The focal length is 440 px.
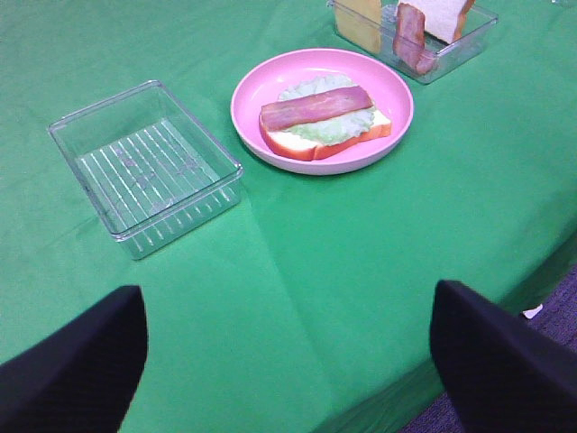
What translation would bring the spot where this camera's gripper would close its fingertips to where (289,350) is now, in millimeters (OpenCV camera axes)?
(3, 93, 243)

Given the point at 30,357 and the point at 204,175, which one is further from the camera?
the point at 204,175

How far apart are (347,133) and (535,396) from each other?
1.406ft

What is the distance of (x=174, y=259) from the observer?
423 millimetres

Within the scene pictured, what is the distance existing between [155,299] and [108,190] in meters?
0.150

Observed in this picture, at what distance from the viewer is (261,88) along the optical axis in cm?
56.4

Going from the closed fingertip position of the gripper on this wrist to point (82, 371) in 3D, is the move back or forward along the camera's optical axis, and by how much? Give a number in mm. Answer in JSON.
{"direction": "back", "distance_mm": 35}

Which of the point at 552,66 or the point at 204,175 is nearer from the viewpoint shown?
the point at 204,175

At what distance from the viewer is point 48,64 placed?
2.116ft

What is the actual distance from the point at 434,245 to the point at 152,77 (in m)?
0.432

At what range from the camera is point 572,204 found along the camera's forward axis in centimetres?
44.9

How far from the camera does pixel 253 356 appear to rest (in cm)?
36.1

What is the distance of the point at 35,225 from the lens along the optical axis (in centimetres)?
45.7

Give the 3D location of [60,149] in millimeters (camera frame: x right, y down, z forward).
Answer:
(-234, -49, 465)

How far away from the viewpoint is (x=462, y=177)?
47.6cm

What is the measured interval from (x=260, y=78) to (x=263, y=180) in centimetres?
15.5

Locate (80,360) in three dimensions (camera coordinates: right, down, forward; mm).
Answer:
(-39, 31, 85)

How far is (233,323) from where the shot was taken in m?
0.380

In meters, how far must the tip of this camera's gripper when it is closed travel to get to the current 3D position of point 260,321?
0.271

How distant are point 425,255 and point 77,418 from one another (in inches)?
14.67

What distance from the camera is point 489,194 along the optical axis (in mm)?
460

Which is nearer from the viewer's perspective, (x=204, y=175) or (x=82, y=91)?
(x=204, y=175)

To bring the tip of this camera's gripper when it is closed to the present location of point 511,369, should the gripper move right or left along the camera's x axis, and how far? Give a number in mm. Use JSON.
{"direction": "right", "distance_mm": 42}

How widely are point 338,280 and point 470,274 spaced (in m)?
0.118

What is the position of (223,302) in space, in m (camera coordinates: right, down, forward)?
(-0.056, 0.093, 0.393)

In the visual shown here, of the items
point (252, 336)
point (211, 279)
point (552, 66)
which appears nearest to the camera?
point (252, 336)

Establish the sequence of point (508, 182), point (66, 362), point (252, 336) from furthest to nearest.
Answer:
point (508, 182), point (252, 336), point (66, 362)
